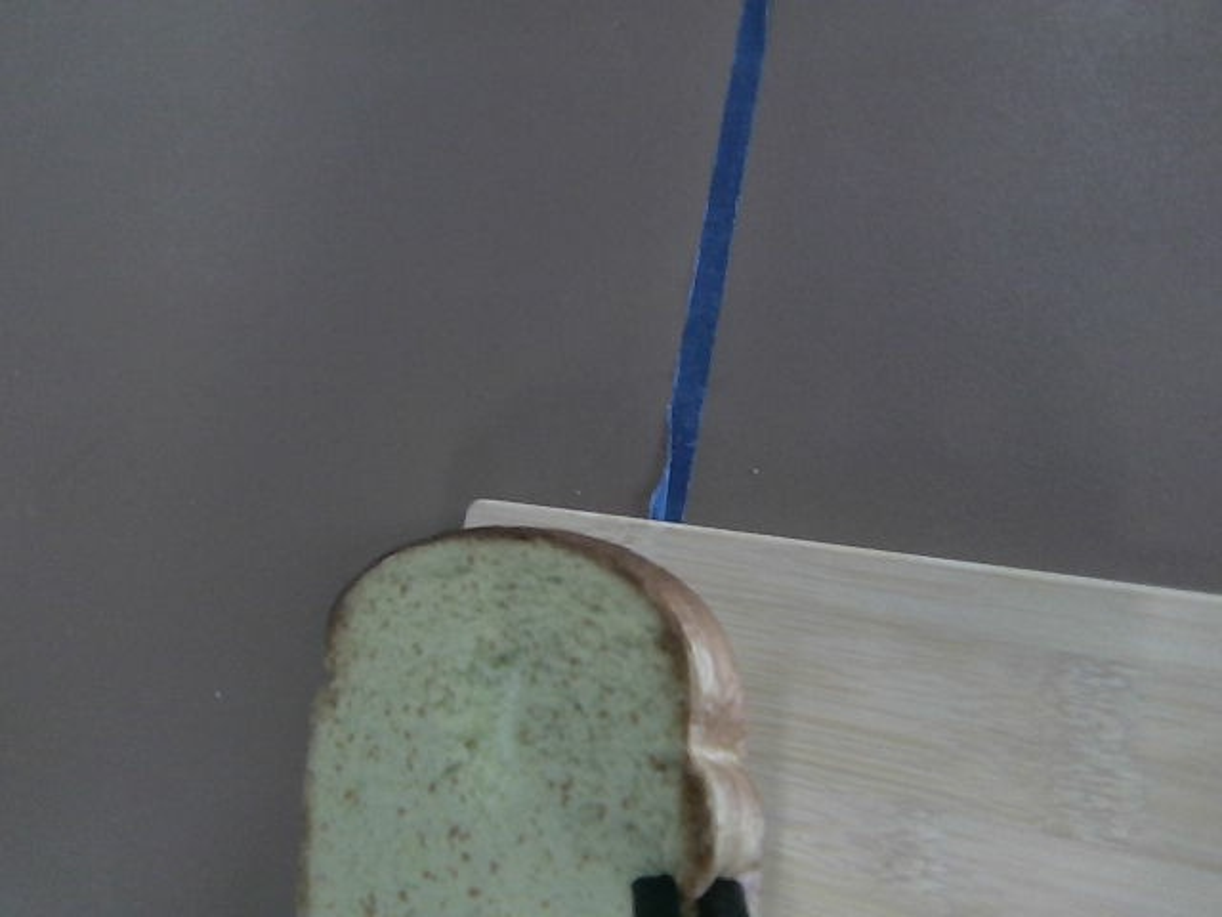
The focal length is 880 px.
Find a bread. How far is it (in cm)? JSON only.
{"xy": [527, 736], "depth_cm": 15.1}
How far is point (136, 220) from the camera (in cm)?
35.9
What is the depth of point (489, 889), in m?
0.15
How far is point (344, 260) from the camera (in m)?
0.32
